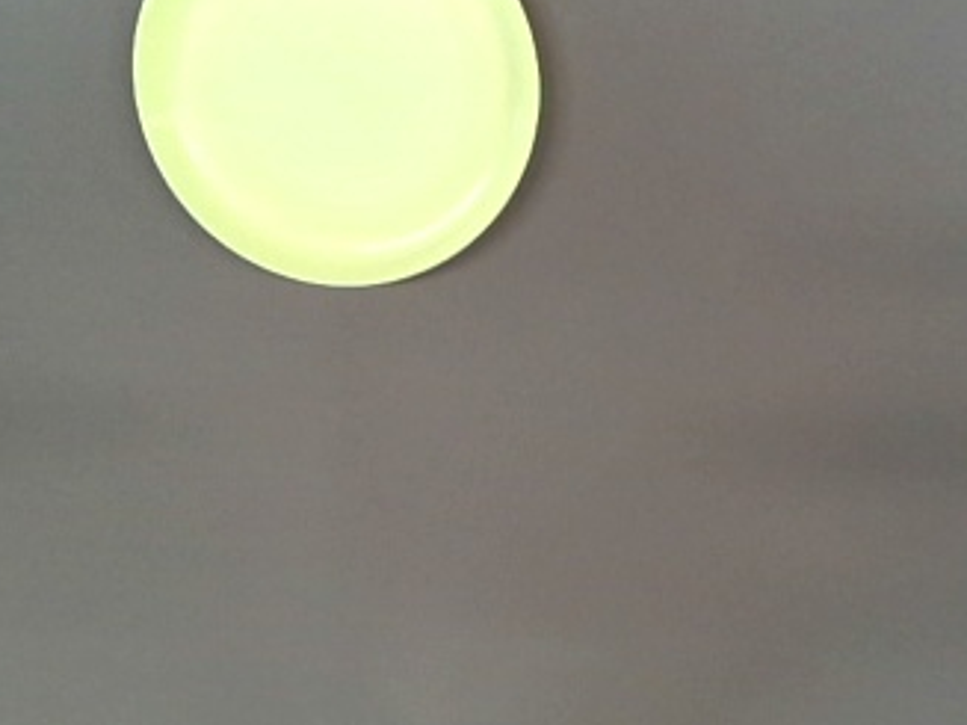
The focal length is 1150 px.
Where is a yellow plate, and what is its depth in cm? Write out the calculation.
Location: (335, 42)
Edges: (134, 79), (536, 79)
Apparent size = 536 − 134 = 402 px
Actual size ≈ 18.5 cm
Distance = focal length × actual size ÷ apparent size = 1150 × 18.5 ÷ 402 = 52.9 cm
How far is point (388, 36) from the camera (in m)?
0.530
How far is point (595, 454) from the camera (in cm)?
60.3
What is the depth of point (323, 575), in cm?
62.6
